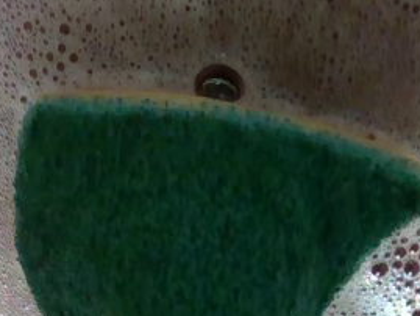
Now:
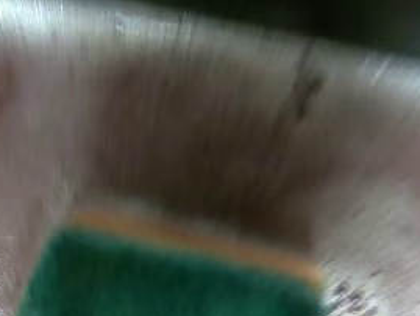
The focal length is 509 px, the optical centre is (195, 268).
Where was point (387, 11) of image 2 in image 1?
out of view
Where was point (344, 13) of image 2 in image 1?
out of view
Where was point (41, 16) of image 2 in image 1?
out of view
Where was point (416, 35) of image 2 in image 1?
out of view
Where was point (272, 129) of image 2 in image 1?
out of view
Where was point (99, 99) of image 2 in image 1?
out of view
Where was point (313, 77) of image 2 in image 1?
out of view
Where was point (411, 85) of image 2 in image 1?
out of view
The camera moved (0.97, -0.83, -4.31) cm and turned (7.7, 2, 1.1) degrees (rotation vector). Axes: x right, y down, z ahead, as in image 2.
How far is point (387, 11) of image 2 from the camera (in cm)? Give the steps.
Same point in image 1: out of view, so can't triangulate
Depth by eye ≈ 12.4 cm
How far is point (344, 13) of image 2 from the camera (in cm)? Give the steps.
Same point in image 1: out of view, so can't triangulate
Depth by eye ≈ 12.3 cm
